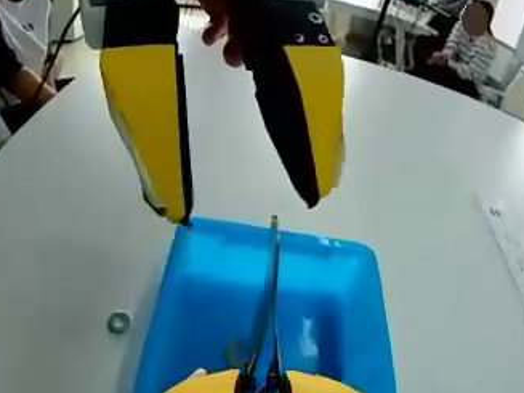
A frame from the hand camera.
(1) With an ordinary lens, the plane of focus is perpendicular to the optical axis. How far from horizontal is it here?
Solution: 49°
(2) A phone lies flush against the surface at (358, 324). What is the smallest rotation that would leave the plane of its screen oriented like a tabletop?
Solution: 82°
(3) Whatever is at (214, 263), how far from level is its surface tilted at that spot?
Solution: 83°
